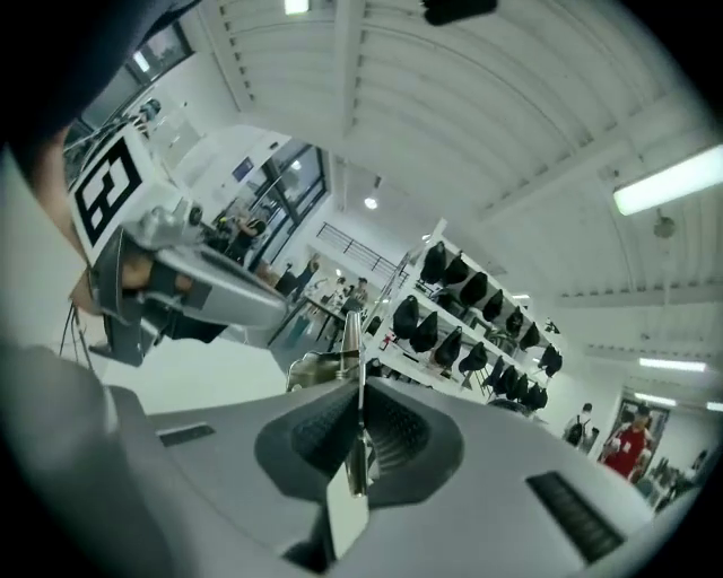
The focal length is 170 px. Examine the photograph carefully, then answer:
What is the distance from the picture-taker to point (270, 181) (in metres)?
3.709

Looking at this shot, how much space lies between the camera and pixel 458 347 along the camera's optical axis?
977mm

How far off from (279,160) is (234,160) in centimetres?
166.4

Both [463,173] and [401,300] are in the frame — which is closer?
[401,300]

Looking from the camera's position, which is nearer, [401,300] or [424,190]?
[401,300]

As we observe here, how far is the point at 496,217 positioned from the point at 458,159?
73.6 centimetres

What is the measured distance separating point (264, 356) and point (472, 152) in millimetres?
2301

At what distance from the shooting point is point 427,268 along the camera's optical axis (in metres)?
1.035

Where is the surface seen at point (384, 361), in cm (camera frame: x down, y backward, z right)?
(43.0, -98.1, 12.7)

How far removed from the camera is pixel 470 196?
168.9cm

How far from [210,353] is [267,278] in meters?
5.252

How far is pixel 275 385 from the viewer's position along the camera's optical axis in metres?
0.578

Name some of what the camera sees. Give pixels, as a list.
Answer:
- strip [348,515]

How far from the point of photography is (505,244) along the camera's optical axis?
1.886 meters

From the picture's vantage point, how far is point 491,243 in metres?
1.989

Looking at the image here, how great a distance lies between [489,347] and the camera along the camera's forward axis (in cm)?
105.1

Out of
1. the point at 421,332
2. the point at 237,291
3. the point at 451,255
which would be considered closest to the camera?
the point at 237,291

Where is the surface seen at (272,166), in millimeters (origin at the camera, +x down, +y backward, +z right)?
(-3031, -3315, -2211)
